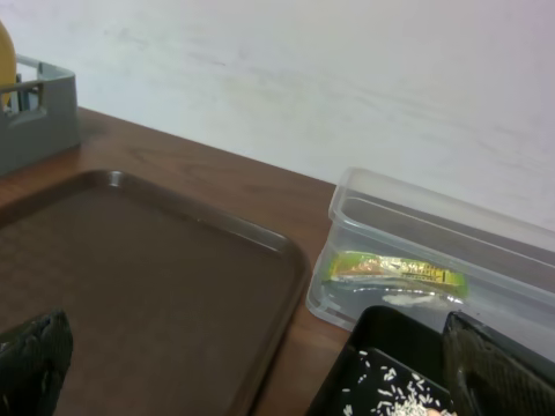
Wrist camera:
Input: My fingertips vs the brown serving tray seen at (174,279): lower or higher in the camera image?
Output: Lower.
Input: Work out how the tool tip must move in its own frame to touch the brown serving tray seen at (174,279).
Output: Left: 73 mm / down: 137 mm / forward: 219 mm.
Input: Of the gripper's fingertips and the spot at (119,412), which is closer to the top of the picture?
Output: The gripper's fingertips.
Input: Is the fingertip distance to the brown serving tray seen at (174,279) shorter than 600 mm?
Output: Yes.
